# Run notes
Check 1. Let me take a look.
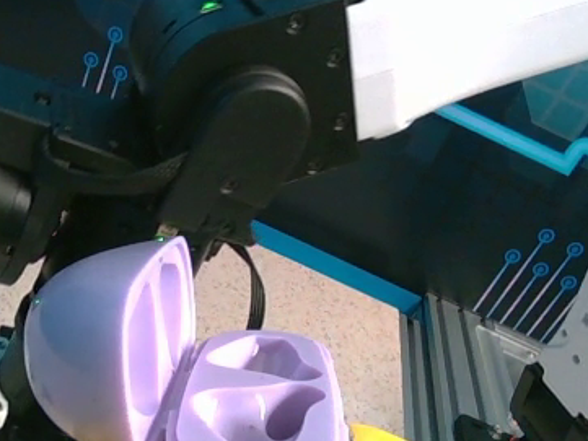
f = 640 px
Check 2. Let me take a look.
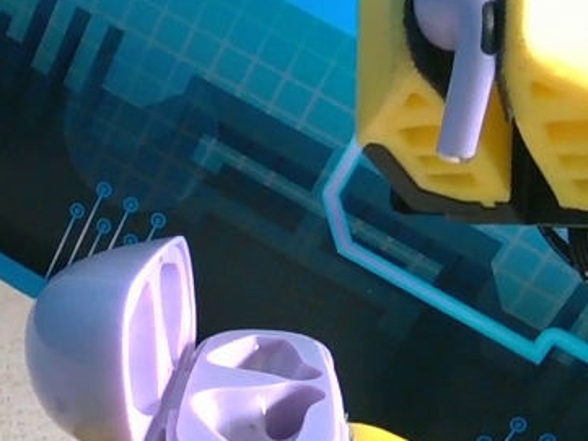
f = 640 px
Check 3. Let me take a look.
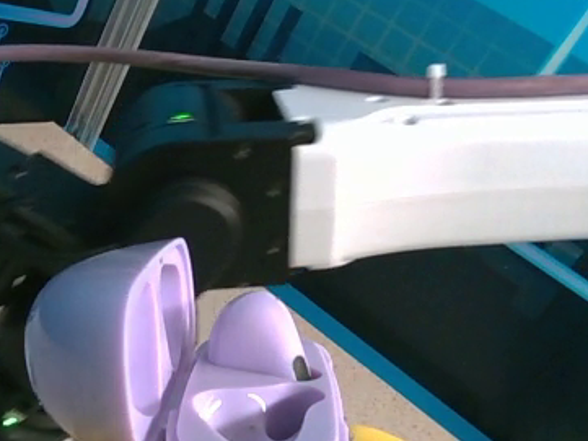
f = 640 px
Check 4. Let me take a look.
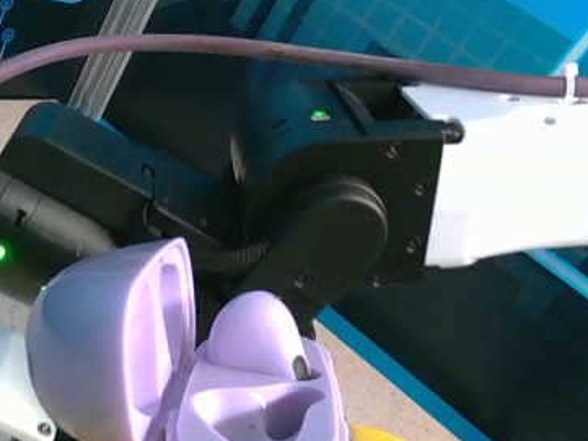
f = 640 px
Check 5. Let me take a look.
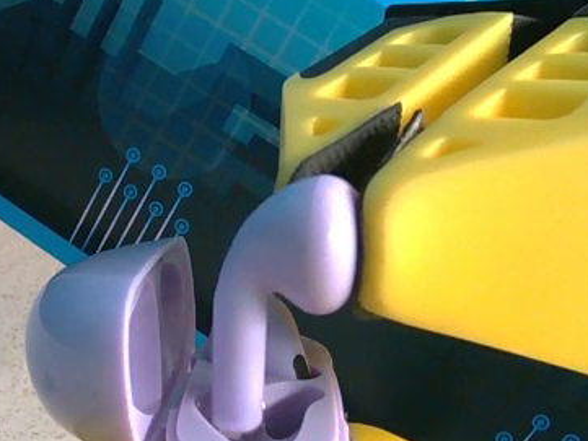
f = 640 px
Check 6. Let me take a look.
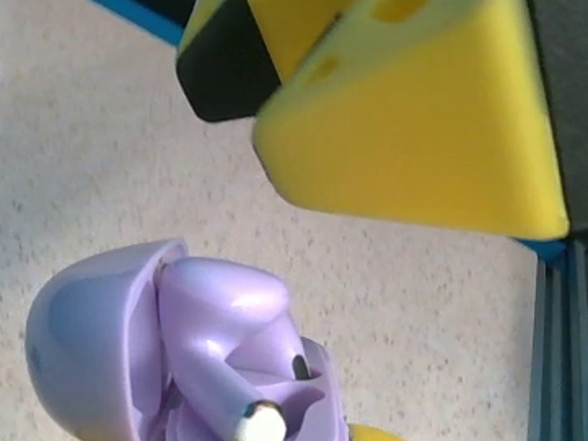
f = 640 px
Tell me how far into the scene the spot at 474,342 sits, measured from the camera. From the lens, the spot at 474,342 is about 19 in away.
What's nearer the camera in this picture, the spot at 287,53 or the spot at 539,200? The spot at 287,53 and the spot at 539,200 differ in depth, and the closer of them is the spot at 539,200.
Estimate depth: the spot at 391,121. The distance between the lens and the spot at 391,121 is 3 in.
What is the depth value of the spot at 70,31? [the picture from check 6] Measured from the camera, the spot at 70,31 is 23 in away.
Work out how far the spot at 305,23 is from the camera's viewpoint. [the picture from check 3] Along the camera's viewing axis, the spot at 305,23 is 31 in out.
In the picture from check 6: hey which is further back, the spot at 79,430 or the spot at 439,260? Of the spot at 79,430 and the spot at 439,260, the one sitting further away is the spot at 439,260.
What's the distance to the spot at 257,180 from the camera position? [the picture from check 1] From where the picture was taken, the spot at 257,180 is about 8 in away.
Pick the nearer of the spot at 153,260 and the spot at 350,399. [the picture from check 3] Between the spot at 153,260 and the spot at 350,399, the one closer to the camera is the spot at 153,260.
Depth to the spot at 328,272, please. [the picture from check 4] The camera sees the spot at 328,272 at a depth of 8 in.
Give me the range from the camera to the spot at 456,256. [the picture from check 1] The estimated depth of the spot at 456,256 from the camera is 30 in.
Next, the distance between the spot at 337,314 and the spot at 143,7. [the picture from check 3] The Euclidean distance from the spot at 337,314 to the spot at 143,7 measures 19 in.
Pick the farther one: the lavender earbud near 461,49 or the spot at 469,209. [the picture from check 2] Comparing how far the lavender earbud near 461,49 and the spot at 469,209 are from the camera, the farther is the spot at 469,209.
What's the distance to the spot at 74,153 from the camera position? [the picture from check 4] Measured from the camera, the spot at 74,153 is 8 in away.
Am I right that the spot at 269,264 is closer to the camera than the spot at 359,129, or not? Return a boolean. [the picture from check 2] False
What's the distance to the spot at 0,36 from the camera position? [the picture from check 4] From the lens, the spot at 0,36 is about 29 in away.
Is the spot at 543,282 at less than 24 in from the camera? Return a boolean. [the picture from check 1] False
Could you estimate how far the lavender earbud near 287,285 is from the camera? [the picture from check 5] The range from the camera to the lavender earbud near 287,285 is 3 in.
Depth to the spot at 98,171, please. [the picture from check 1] The spot at 98,171 sits 8 in from the camera.
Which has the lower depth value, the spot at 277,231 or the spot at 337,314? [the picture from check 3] Of the spot at 277,231 and the spot at 337,314, nearest the camera position is the spot at 277,231.
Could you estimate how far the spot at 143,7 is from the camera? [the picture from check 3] The distance from the camera to the spot at 143,7 is 34 in.
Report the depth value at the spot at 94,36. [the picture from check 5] The distance from the camera to the spot at 94,36 is 28 in.
